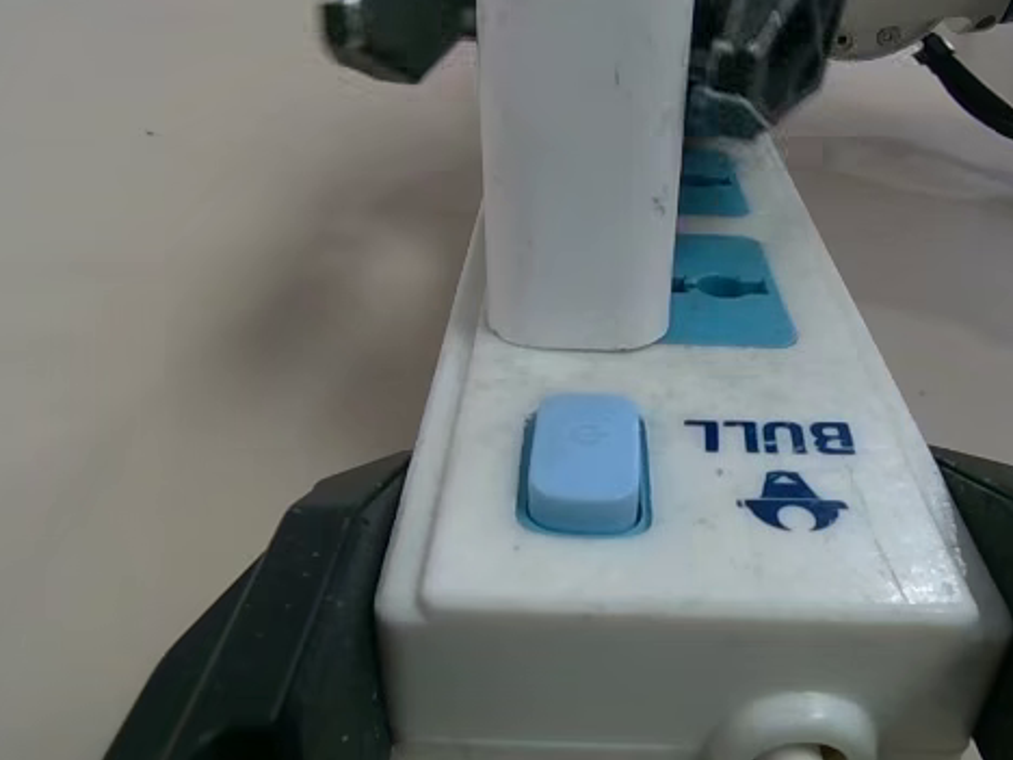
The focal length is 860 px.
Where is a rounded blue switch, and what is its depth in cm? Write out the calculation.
Position in the image: (583, 468)
Edges: (527, 464), (641, 464)
Size in pixels = 641 - 527 = 114 px
Real size ≈ 1.1 cm
Depth = focal length × real size / size in pixels = 860 × 1.1 / 114 = 8.3 cm
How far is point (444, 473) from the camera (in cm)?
8.6
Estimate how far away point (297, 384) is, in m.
0.151
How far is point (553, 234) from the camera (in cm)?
9.6
